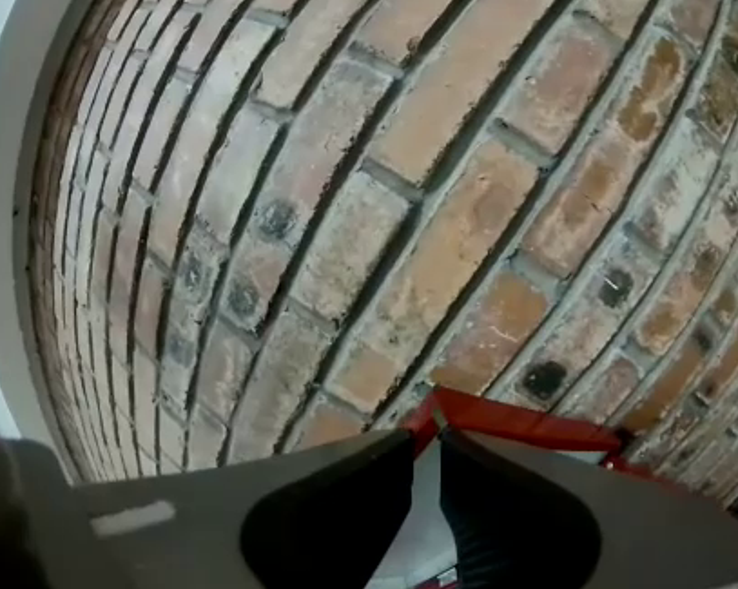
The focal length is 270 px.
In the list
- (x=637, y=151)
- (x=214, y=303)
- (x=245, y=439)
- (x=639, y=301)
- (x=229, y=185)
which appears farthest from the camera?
(x=245, y=439)

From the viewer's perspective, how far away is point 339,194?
7.38 inches

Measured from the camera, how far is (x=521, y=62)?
13.0 cm

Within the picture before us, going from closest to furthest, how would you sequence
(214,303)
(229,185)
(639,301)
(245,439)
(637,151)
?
(637,151) < (639,301) < (229,185) < (214,303) < (245,439)

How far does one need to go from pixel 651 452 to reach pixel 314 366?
0.338 metres

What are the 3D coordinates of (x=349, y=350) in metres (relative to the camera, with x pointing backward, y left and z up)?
(-0.212, 0.016, -0.043)

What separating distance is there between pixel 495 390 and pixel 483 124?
0.625 feet

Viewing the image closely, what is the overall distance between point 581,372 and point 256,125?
1.033 ft

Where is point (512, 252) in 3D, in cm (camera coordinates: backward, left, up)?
(-16.1, -9.3, 2.8)

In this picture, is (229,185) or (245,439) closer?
(229,185)

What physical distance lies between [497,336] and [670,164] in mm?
182

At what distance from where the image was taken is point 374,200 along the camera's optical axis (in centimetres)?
18.1

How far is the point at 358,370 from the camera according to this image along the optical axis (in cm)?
21.4

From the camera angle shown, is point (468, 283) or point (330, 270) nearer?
point (468, 283)

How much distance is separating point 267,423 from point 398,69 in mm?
320

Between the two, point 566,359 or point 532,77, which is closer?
point 532,77

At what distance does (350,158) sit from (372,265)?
0.247ft

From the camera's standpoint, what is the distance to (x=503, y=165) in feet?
0.495

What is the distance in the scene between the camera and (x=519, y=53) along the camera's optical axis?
0.422 ft

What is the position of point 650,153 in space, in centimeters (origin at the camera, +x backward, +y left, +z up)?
(-11.4, -18.5, 10.2)

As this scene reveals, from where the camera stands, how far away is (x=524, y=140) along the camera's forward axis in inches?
5.61

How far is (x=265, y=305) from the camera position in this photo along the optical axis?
226mm

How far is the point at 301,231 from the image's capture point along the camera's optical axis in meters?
0.202
